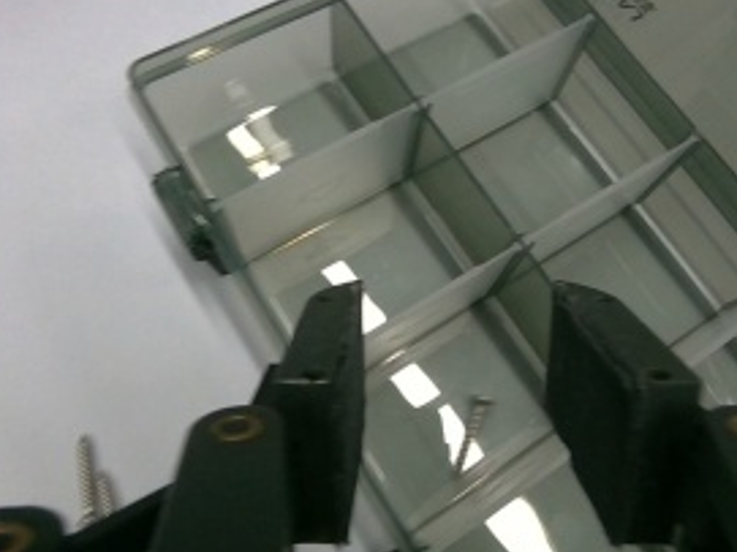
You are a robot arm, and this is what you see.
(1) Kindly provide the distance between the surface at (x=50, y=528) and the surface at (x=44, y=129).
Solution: approx 17.9 cm
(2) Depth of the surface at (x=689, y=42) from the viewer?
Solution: It's roughly 21.8 cm from the lens.
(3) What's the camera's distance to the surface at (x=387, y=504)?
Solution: It's roughly 12.9 cm from the lens.
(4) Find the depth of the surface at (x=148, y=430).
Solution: About 17.2 cm.
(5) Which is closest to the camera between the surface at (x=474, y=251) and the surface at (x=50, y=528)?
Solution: The surface at (x=50, y=528) is closest.
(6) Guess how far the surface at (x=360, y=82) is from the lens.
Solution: Roughly 19.3 cm from the viewpoint.
